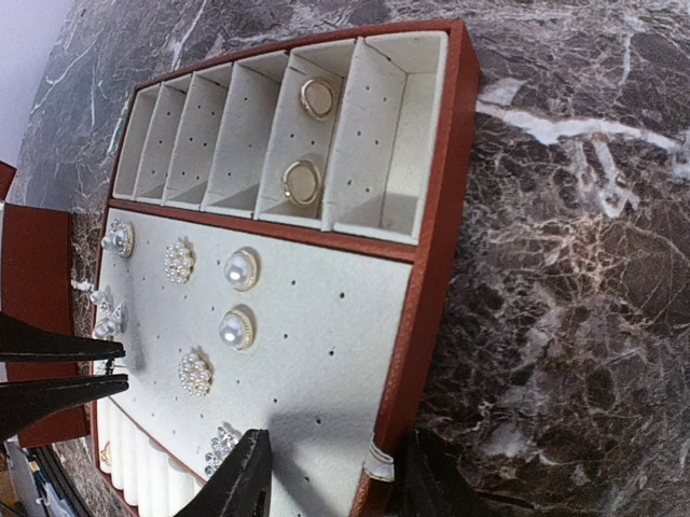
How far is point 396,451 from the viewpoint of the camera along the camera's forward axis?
0.084 m

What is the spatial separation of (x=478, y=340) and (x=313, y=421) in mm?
47

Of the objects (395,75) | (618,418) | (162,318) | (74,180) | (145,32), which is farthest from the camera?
(74,180)

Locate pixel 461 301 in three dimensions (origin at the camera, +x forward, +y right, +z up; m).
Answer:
(0.093, 0.033, -0.011)

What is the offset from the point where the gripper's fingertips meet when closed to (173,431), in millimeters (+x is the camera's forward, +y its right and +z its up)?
(23, -60, -11)

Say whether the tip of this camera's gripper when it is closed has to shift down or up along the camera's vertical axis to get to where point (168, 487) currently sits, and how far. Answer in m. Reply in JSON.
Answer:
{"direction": "down", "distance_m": 0.040}

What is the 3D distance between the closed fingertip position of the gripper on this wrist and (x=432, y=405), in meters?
0.029

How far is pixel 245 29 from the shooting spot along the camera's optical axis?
14.6 cm

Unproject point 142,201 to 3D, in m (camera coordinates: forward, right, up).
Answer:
(0.134, -0.077, 0.023)

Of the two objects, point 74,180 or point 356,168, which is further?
point 74,180

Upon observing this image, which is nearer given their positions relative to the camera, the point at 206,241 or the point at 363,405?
the point at 363,405

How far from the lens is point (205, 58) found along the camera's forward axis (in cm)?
16.0

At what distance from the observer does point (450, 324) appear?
94mm

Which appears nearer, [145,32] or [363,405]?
[363,405]

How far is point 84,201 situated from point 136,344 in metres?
0.156

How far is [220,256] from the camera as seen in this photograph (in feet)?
0.348

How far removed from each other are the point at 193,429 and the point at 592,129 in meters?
0.151

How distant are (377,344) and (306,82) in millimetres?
76

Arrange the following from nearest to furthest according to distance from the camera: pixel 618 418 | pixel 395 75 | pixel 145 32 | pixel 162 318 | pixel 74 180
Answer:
pixel 618 418 → pixel 395 75 → pixel 162 318 → pixel 145 32 → pixel 74 180

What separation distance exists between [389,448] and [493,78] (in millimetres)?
103

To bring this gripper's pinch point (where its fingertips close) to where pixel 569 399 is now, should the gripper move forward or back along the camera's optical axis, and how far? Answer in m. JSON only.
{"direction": "back", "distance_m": 0.017}

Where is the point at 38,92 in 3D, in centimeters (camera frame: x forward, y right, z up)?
(40.3, -46.0, 26.0)

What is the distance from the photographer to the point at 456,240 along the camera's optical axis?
0.299 ft

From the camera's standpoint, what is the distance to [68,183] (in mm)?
248

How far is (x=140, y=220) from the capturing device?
5.24 inches

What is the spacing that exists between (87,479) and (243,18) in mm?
344

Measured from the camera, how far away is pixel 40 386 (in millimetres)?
84
